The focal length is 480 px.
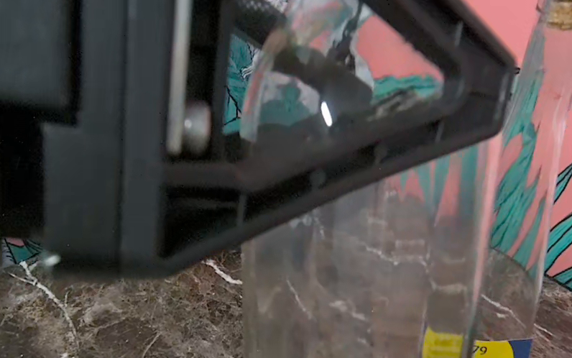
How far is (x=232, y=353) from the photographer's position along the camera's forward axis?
0.464 m

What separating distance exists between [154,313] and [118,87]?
0.495 m

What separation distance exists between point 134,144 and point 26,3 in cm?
1.6

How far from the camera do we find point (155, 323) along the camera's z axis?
50.0cm

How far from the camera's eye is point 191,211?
0.236ft

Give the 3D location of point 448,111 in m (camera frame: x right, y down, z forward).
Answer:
(0.030, -0.011, 0.094)

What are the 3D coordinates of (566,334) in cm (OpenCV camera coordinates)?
(29.3, 15.2, 48.5)

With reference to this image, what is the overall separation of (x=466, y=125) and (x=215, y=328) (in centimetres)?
44.1

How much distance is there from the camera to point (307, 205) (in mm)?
82

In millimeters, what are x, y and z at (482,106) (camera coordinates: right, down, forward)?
(38, -12, 98)

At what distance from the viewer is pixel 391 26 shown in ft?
0.294

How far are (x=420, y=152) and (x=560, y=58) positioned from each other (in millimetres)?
196

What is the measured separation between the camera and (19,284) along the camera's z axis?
556 mm

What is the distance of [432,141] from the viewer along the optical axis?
0.094m

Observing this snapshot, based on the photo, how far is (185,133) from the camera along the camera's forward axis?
2.58 inches

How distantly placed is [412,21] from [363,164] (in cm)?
2.3

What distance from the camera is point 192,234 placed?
0.071m
